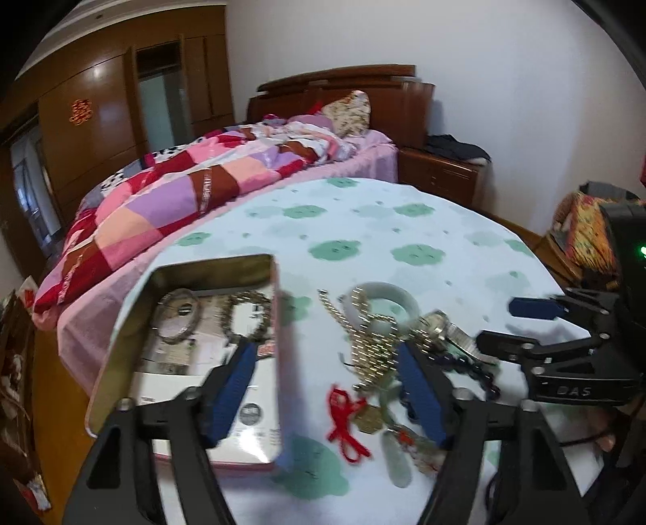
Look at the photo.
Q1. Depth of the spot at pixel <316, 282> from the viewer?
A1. Estimated at 0.28 meters.

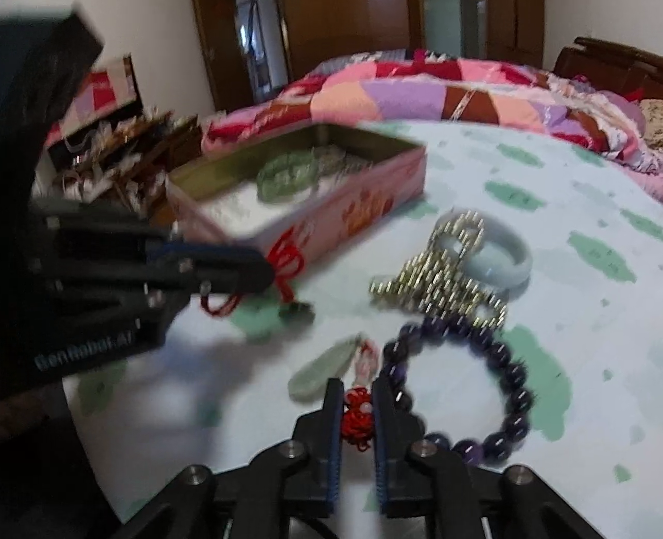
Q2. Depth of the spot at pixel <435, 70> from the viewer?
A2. Estimated at 0.98 meters.

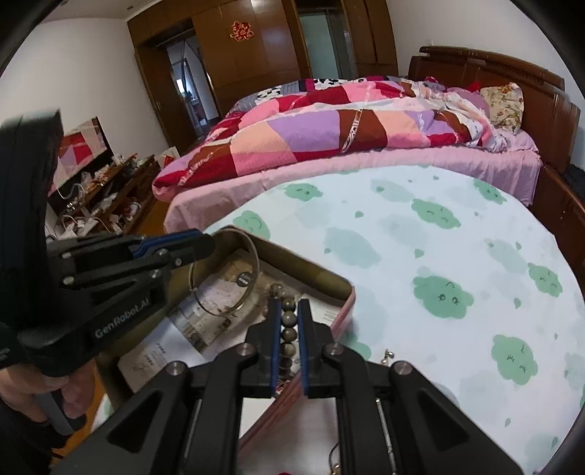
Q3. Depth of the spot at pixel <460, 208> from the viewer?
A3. Estimated at 0.23 meters.

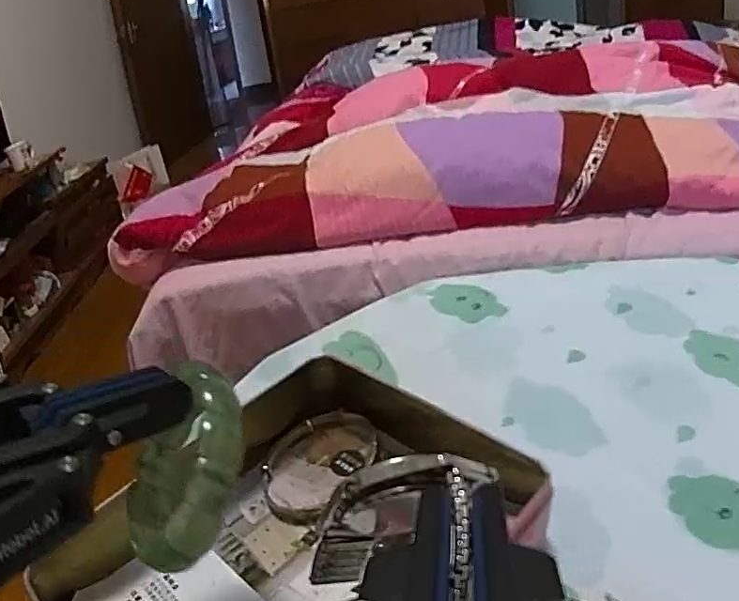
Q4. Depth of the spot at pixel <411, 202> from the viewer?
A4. Estimated at 0.85 meters.

